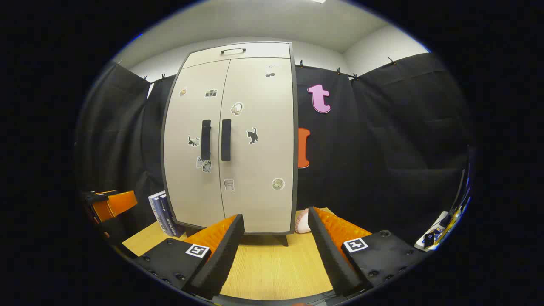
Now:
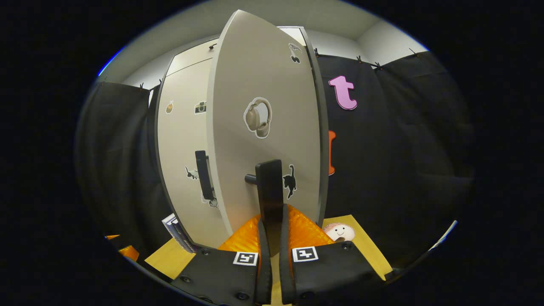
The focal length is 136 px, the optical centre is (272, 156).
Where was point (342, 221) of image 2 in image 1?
hidden
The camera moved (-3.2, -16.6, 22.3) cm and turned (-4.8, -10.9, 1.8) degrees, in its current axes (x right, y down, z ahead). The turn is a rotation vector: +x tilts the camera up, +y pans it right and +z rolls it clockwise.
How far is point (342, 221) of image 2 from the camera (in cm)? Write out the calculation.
Match in image 1: hidden, so can't triangulate
Depth ≈ 47.4 cm
